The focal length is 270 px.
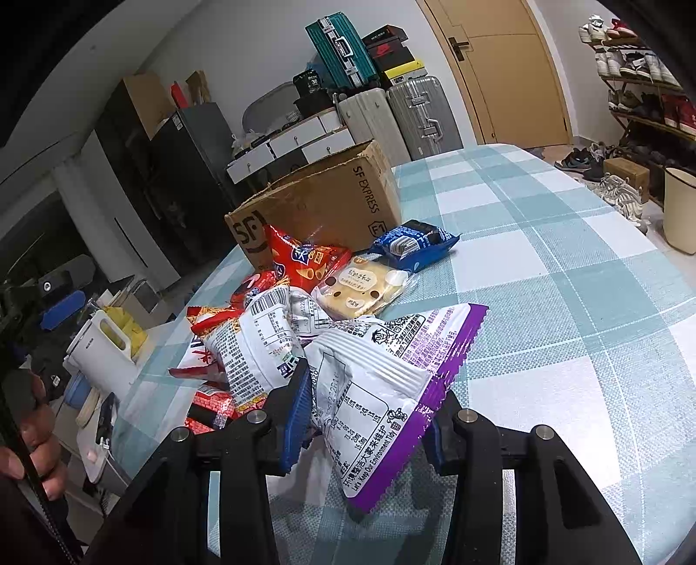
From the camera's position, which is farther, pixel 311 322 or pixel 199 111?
pixel 199 111

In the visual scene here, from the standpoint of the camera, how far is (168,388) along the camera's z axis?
0.930ft

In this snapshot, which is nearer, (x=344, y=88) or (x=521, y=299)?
(x=521, y=299)

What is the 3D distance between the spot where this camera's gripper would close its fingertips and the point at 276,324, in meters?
0.069

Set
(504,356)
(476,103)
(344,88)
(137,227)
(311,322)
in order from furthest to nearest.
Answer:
(137,227) > (476,103) > (344,88) > (311,322) > (504,356)

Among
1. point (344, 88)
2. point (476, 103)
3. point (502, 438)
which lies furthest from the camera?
point (476, 103)

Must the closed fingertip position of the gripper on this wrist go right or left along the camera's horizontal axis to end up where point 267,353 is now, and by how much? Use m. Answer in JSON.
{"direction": "left", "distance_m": 0.059}

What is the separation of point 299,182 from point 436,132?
69.11 inches

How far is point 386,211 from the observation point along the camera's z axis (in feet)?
0.939

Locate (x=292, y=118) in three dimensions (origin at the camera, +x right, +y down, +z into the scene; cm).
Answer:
(-64.6, -171.9, 202.3)

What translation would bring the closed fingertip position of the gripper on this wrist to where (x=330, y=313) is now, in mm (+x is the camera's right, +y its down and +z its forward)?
(-29, -25, 120)

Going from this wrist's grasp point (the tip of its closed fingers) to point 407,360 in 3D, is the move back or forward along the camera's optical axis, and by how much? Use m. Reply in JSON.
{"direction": "back", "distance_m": 0.043}

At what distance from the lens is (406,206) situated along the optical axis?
397 mm

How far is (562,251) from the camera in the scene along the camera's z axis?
0.631 feet

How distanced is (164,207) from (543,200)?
3179 millimetres

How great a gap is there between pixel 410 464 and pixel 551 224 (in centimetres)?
26.7

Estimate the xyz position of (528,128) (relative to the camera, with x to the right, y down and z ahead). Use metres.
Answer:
(1.829, -1.895, 2.037)

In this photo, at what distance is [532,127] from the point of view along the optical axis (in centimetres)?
201.2

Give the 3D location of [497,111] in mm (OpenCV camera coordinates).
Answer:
(1431, -1996, 2007)

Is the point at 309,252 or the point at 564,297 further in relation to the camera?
the point at 309,252

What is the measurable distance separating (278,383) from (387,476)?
9.9 cm

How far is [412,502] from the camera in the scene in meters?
0.107

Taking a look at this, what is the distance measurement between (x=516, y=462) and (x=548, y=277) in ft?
0.564

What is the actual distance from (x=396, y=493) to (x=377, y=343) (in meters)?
0.091

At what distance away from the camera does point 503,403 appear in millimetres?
129

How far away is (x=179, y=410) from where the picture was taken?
0.237m

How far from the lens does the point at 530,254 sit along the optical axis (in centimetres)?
20.8
